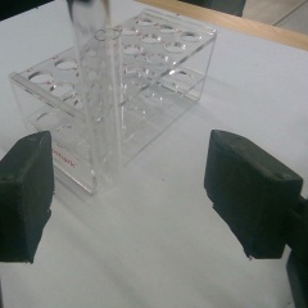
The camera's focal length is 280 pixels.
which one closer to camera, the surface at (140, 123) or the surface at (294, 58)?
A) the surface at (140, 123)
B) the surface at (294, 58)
A
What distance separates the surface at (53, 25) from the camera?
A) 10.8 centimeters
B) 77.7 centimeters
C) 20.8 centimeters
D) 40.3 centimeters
D
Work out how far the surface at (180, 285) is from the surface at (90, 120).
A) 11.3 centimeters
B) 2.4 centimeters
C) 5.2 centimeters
A
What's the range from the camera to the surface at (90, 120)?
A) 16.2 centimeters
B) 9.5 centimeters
A
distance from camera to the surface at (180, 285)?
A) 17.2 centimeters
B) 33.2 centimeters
A
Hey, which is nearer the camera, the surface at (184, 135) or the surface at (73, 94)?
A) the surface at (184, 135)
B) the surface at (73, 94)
B
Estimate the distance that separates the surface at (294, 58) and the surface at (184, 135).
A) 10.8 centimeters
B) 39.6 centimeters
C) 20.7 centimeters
C
